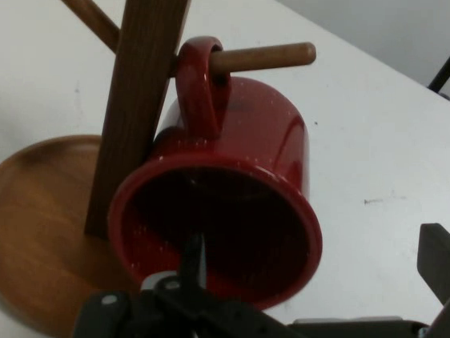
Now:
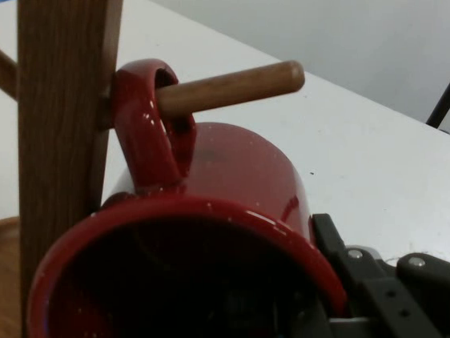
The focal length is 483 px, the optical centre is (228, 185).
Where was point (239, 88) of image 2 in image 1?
[270, 59]
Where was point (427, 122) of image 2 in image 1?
[427, 86]
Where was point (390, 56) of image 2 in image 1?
[403, 18]
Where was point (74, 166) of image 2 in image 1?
[148, 102]
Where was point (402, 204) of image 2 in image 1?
[389, 158]
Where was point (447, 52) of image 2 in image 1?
out of view
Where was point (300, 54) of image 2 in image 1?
[317, 7]
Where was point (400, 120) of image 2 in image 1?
[400, 83]
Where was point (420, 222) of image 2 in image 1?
[402, 174]
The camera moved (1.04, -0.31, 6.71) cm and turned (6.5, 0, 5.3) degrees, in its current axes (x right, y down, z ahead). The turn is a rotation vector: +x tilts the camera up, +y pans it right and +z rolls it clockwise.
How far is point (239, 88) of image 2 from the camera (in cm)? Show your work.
In image 1: (270, 59)
Lens distortion: small
Without the rotation = (270, 59) rotated by (-6.5, 0, -5.3) degrees = (260, 113)
Parallax in y = 113 - 88 = 25 px
Pixels from centre = 113 - 185 = -72 px
Depth = (focal length · move down - pixels from centre · move ahead) / parallax = (483 · (-0.31) - (-72) · 6.71) / 25 = (-149.73 - (-483.12)) / 25 = 333.39 / 25 = 13.3 cm
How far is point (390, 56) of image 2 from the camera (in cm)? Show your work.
In image 1: (403, 18)
Lens distortion: small
Without the rotation = (403, 18) rotated by (-6.5, 0, -5.3) degrees = (384, 62)
Parallax in x = 384 - 390 = -6 px, too small to triangulate
Depth ≈ 89.5 cm
